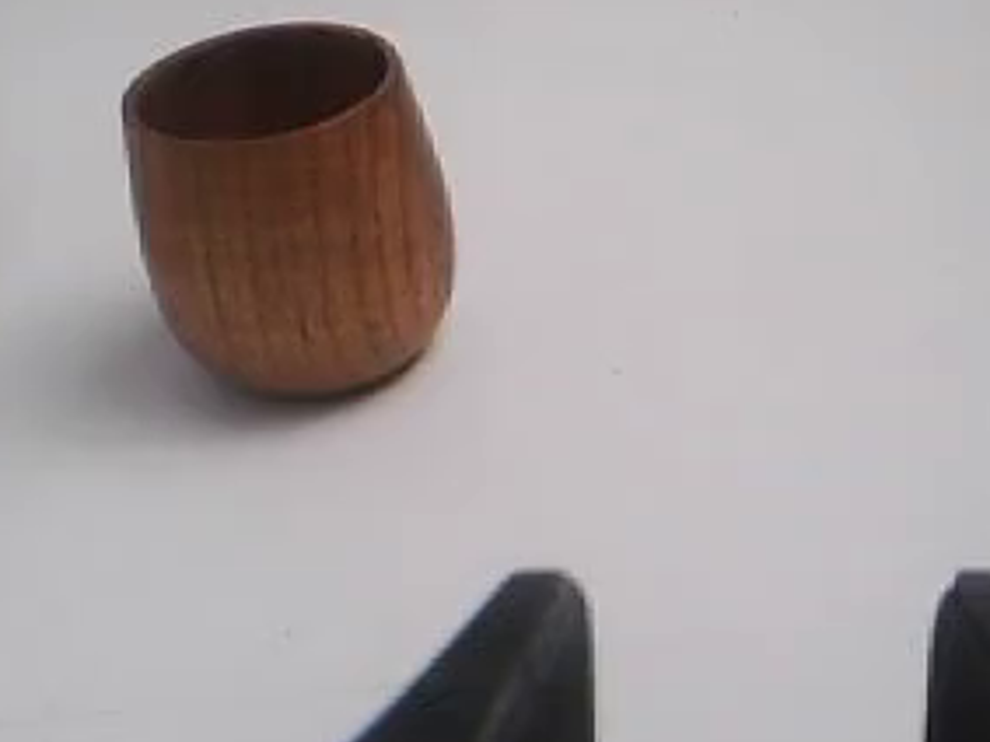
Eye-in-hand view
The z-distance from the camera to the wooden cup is 40 centimeters.
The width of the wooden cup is 7 centimeters.
